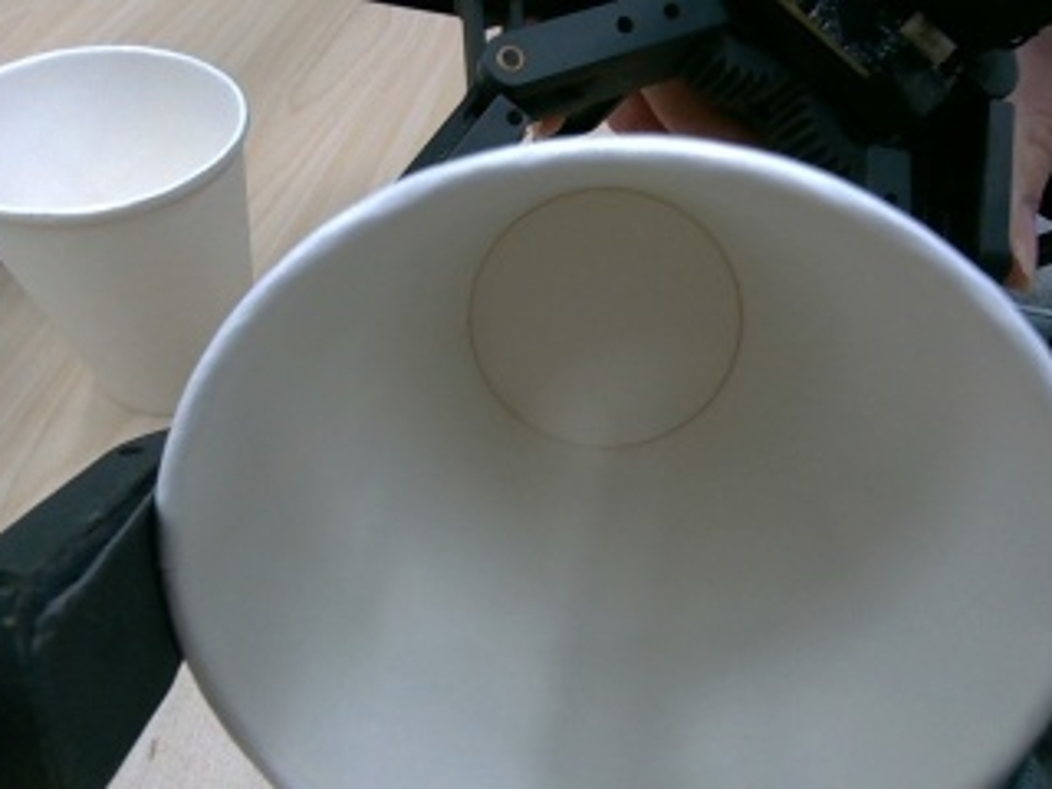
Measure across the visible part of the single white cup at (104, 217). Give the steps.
Physical span ≈ 7.5 cm
Endpoints: (23, 285), (246, 100)
Apparent span = √((246 - 23)² + (285 - 100)²) = 290 px
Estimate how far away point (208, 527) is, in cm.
7.1
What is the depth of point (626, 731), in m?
0.085
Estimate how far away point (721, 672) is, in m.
0.086
